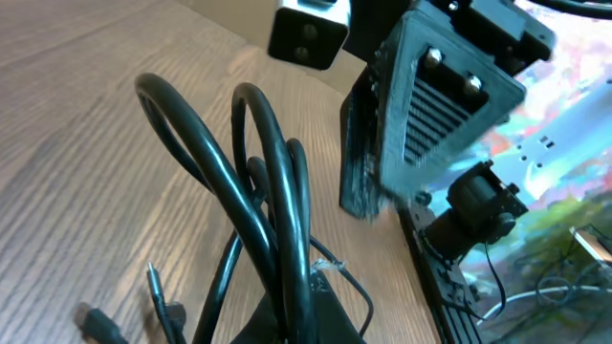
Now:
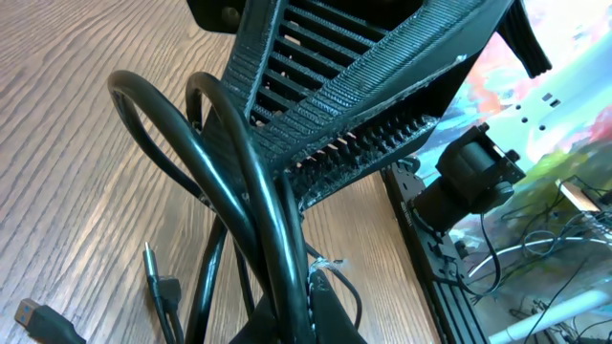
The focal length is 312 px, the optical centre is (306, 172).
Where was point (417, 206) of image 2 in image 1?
[428, 235]
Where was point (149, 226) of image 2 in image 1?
[196, 228]
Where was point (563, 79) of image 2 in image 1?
[557, 124]
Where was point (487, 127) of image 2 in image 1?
[491, 163]
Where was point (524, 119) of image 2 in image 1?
[523, 157]
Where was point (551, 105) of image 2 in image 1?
[547, 146]
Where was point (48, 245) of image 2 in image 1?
[119, 234]
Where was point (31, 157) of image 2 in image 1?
[107, 164]
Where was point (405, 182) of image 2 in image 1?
[418, 213]
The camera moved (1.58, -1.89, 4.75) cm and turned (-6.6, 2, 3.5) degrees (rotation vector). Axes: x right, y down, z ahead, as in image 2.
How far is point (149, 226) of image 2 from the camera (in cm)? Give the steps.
In image 1: (196, 228)
Lens distortion: small
Without the rotation = (196, 228) rotated by (6.6, -2, -3.5) degrees = (188, 199)
Parallax in x = 188 − 149 = 39 px
Pixels from centre = 188 − 306 = -118 px
Depth = (focal length × move right − pixels from centre × move ahead) ÷ parallax = (312 × 1.58 − (-118) × 4.75) ÷ 39 = (492.96 − (-560.5)) ÷ 39 = 1053.46 ÷ 39 = 27.0 cm
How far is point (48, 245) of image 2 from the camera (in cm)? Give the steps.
In image 1: (119, 234)
Lens distortion: small
Without the rotation = (119, 234) rotated by (6.6, -2, -3.5) degrees = (111, 210)
Parallax in x = 111 − 48 = 63 px
Pixels from centre = 111 − 306 = -195 px
Depth = (focal length × move right − pixels from centre × move ahead) ÷ parallax = (312 × 1.58 − (-195) × 4.75) ÷ 63 = (492.96 − (-926.25)) ÷ 63 = 1419.21 ÷ 63 = 22.5 cm
